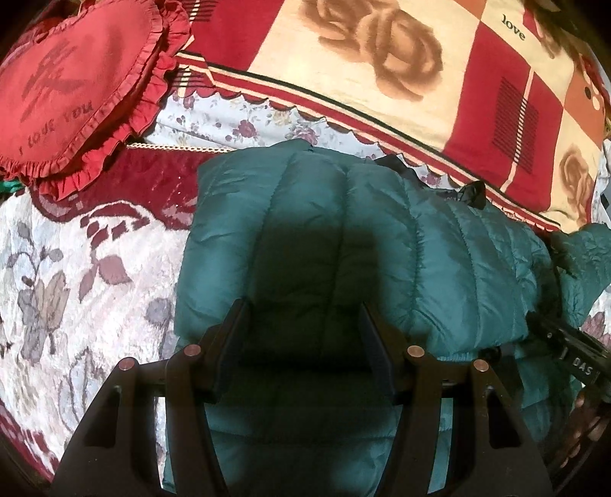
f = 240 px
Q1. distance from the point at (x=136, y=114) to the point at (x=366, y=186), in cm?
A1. Estimated: 32.2 centimetres.

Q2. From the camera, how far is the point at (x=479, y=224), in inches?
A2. Its depth is about 6.5 inches.

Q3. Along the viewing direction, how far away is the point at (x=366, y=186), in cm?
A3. About 16.3 centimetres.

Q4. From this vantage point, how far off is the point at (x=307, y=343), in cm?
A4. I'd estimate 11.1 centimetres.

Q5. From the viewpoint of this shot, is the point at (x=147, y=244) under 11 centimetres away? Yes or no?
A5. no

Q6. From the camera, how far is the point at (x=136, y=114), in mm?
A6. The point at (x=136, y=114) sits about 228 millimetres away.

